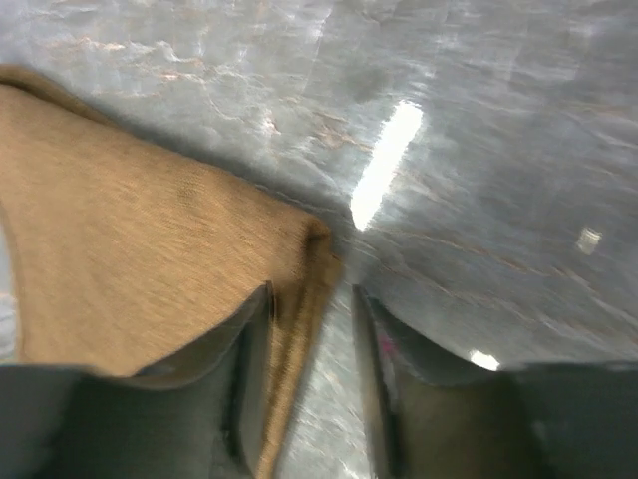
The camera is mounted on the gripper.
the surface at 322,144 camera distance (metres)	0.14
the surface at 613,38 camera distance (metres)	0.10
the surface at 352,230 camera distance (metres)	0.15
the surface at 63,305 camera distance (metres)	0.27
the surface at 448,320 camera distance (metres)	0.14
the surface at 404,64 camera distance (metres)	0.12
